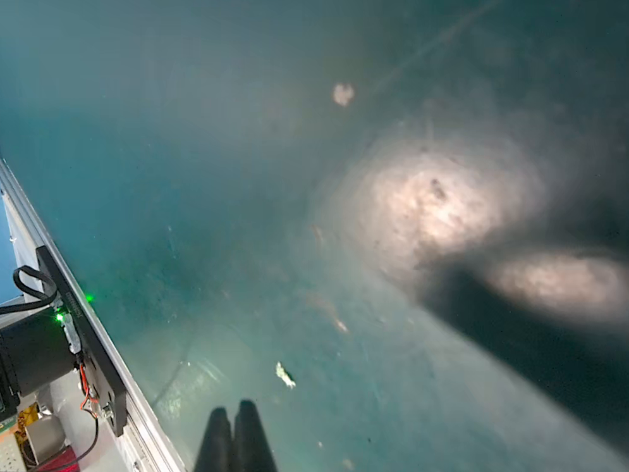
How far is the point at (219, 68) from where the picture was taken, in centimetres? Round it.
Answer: The depth is 13 centimetres.
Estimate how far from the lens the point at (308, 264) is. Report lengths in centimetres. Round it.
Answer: About 13 centimetres from the camera.
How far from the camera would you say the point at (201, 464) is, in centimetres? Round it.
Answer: The point at (201, 464) sits about 8 centimetres away.
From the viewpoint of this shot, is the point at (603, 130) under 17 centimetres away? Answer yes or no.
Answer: yes
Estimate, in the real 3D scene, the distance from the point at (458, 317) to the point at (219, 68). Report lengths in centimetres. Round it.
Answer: About 9 centimetres, straight-line.
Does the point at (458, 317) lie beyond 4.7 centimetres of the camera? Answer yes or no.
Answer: yes
